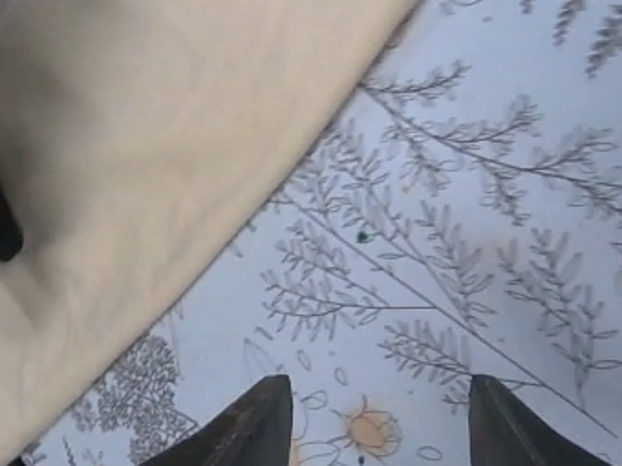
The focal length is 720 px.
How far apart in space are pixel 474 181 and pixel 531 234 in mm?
23

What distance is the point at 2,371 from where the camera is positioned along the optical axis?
345mm

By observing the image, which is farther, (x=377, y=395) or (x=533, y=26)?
(x=377, y=395)

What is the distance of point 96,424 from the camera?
31.9 cm

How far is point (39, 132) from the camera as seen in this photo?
0.31m

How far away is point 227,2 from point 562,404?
16.7 centimetres

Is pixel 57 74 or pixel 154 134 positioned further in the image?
pixel 57 74

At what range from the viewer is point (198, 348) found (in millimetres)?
279

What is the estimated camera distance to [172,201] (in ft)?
0.91

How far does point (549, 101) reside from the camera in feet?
0.63

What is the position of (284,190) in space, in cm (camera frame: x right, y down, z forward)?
(-0.8, -1.4, 24.8)

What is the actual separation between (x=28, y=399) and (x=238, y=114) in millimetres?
180

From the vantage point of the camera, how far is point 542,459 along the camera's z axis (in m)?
0.09

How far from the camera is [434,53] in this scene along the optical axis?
0.695ft

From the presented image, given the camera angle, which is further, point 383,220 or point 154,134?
point 154,134

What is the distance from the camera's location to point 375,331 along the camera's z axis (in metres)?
0.23

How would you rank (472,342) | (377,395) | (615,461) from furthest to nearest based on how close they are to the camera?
(377,395) → (472,342) → (615,461)

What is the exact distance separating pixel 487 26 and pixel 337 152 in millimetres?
61

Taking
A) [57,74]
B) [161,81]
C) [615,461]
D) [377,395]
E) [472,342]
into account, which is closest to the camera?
[615,461]

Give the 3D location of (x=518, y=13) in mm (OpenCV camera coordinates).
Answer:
(57, -60, 197)

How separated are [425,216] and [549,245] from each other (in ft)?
0.13

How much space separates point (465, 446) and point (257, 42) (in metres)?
0.15

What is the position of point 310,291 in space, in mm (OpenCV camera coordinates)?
(0, 20, 245)
